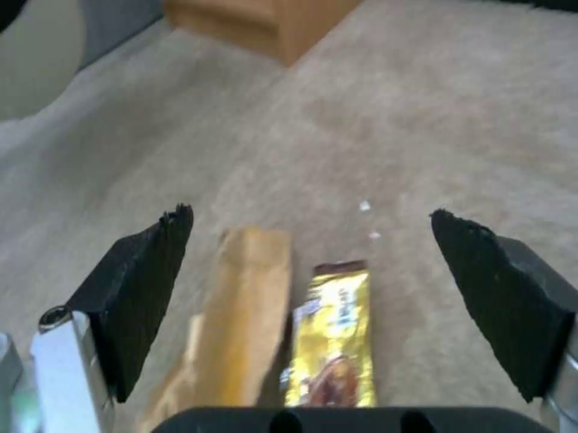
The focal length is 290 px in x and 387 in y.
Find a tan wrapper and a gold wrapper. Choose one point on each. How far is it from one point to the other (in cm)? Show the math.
Tan wrapper: pixel (223, 364), depth ≈ 21.2 cm
Gold wrapper: pixel (332, 367), depth ≈ 23.3 cm
Offset in the image plane ≈ 8.2 cm
Depth offset = 23.3 − 21.2 = 2.1 cm
Total distance = √(offset in the image plane² + depth offset²) = √(8.2² + 2.1²) = 8.5 cm
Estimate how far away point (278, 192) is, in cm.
36.8
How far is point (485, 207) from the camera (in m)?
0.309
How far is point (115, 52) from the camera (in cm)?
71.1
